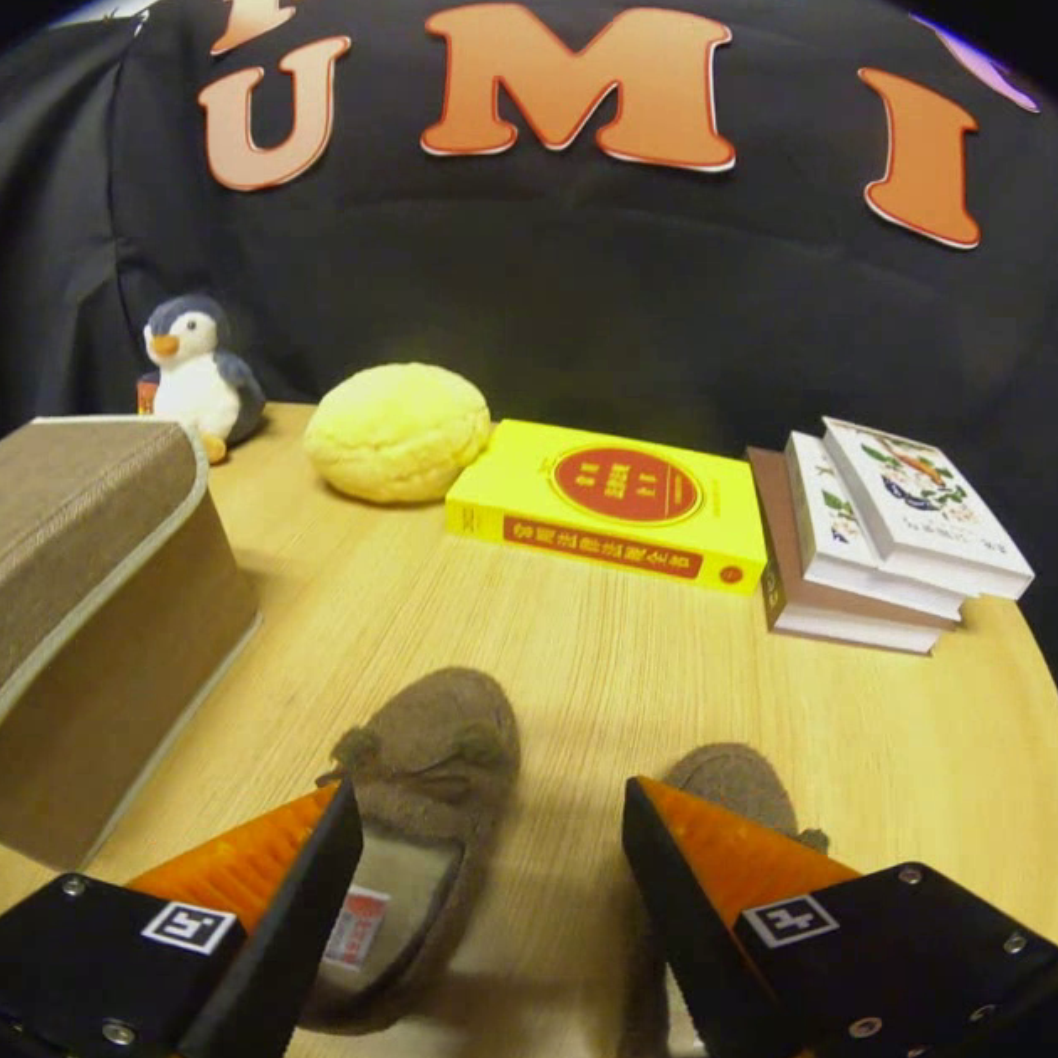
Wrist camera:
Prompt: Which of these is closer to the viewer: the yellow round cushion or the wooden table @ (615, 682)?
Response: The wooden table is in front.

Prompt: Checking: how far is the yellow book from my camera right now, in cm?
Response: Approximately 45.3 cm.

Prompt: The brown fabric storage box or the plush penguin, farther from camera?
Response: That would be the plush penguin.

